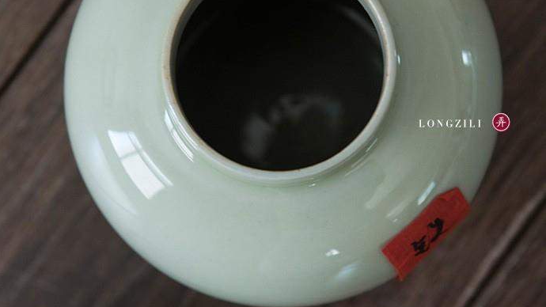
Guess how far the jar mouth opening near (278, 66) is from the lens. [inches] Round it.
13 inches.
